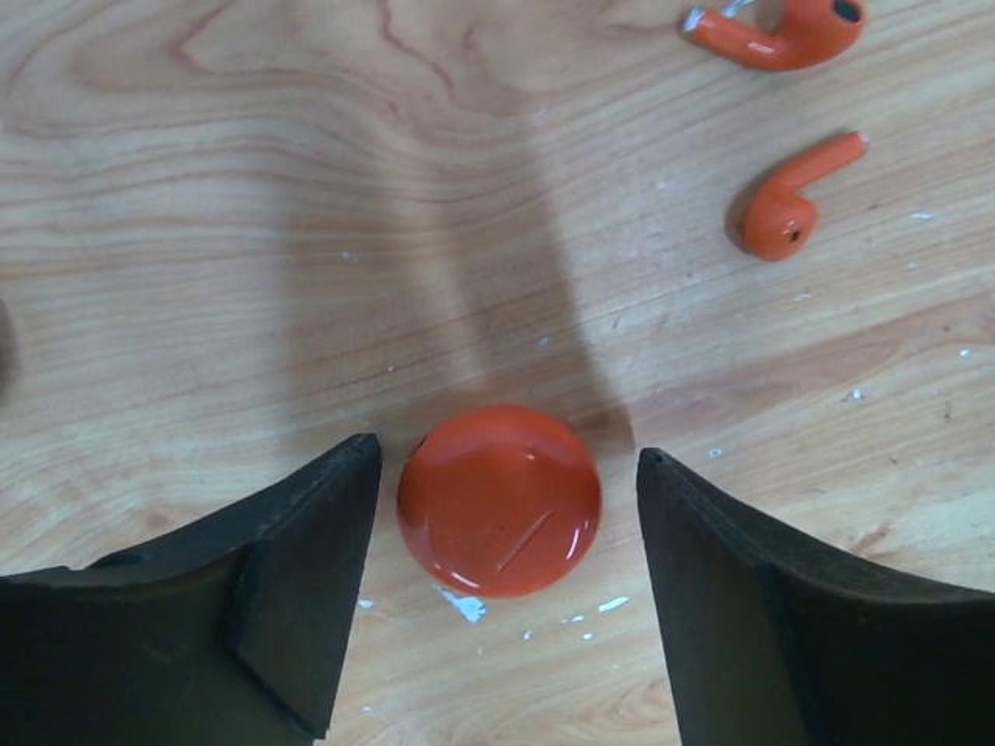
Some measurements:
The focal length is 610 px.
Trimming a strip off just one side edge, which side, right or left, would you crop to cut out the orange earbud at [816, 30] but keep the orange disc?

Right

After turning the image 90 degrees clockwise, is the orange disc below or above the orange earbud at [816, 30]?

Above

